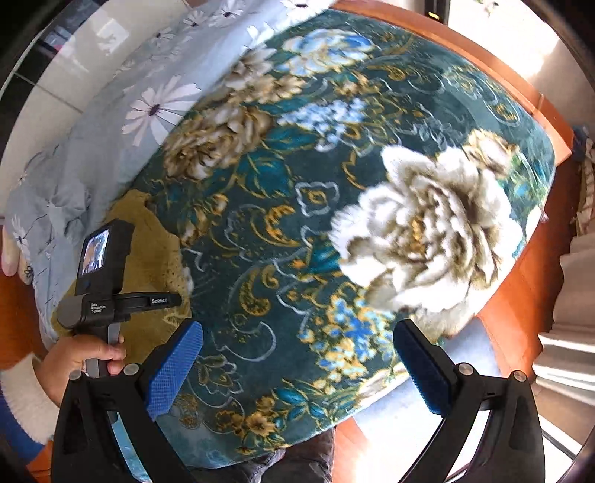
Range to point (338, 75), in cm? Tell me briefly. Point (338, 75) sits about 29.1 cm away.
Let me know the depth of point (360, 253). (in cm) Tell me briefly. 25.5 cm from the camera.
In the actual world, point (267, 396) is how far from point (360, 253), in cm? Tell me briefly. ~22.6 cm
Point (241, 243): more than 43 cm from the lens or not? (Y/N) N
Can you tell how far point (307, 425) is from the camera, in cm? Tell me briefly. That's 24.8 cm.
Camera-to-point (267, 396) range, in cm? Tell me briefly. I'd estimate 26.6 cm.
